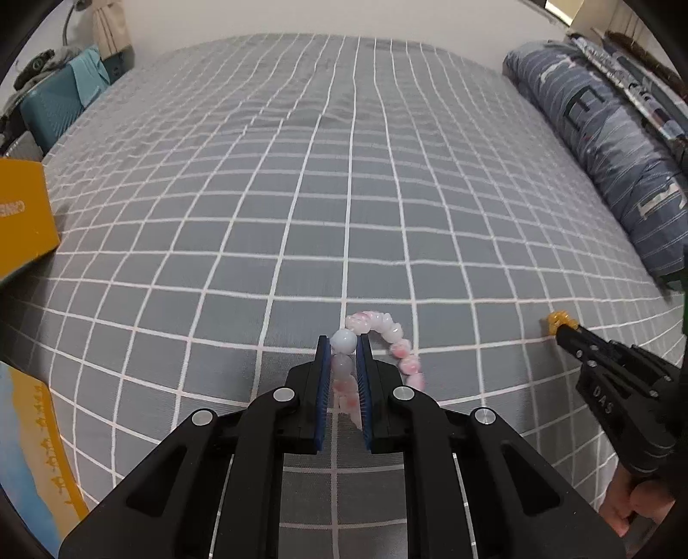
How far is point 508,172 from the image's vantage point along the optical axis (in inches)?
13.05

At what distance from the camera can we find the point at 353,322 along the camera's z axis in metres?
0.135

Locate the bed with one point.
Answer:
[344, 181]

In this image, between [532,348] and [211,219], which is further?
[211,219]

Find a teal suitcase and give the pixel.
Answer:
(52, 112)

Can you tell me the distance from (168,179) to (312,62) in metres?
0.505

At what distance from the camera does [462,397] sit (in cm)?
15.1

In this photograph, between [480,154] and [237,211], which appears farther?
[480,154]

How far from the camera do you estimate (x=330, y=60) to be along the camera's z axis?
19.46 inches

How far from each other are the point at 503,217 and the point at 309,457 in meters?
0.302

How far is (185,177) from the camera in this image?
24.7cm

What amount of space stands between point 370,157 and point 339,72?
14.86 inches

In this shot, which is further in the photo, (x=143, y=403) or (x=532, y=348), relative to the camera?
(x=532, y=348)

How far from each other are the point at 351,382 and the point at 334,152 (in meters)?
0.264

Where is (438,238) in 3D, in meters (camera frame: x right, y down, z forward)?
(0.088, -0.040, 0.227)

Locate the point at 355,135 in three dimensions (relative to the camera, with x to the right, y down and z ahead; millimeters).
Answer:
(18, -198, 317)

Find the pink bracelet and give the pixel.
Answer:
[387,336]

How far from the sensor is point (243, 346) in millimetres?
158

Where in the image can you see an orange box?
(22, 224)

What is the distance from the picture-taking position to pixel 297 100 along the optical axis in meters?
0.370

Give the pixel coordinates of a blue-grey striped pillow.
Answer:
[602, 142]

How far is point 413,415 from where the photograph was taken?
0.065m
